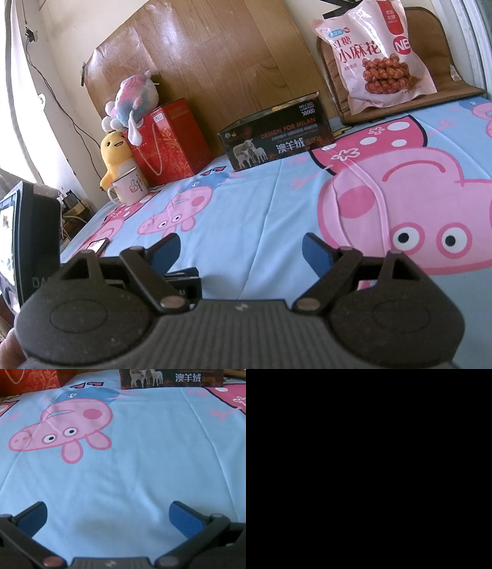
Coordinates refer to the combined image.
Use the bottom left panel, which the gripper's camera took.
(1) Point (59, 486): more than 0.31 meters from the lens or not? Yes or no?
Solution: No.
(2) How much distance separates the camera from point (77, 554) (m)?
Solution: 0.14 meters.
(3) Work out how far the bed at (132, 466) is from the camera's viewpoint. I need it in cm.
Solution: 19 centimeters.
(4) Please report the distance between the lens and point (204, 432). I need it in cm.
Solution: 22 centimeters.
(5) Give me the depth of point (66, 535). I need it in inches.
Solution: 6 inches.
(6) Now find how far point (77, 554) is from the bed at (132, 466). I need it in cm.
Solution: 10 centimeters.
